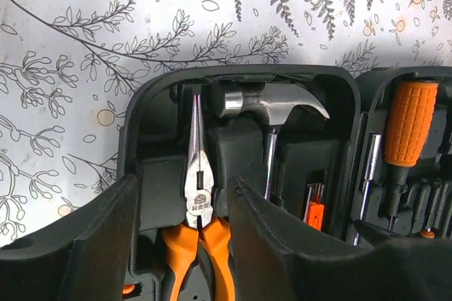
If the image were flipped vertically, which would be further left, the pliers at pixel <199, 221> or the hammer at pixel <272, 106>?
The pliers
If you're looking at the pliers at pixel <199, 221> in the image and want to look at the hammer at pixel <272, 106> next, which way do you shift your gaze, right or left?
Right
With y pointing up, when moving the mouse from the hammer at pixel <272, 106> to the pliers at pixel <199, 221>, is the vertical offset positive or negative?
Negative
